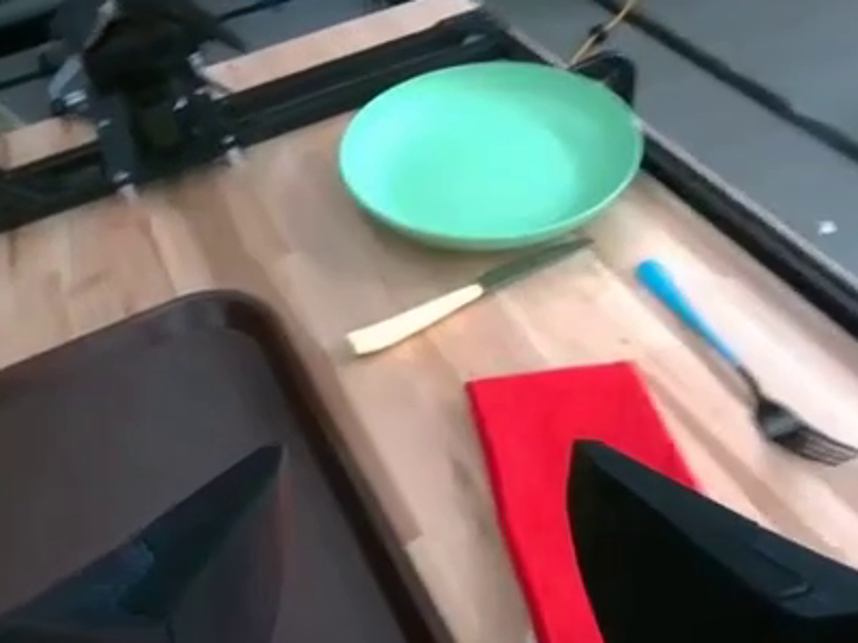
Could you tell me how far to the left or right the fork at (x=783, y=427) is from the fingers? Answer: 246 mm to the right.
In the approach direction, what's the distance between the fingertips and the fork at (x=783, y=427)? Answer: Close to 286 mm.
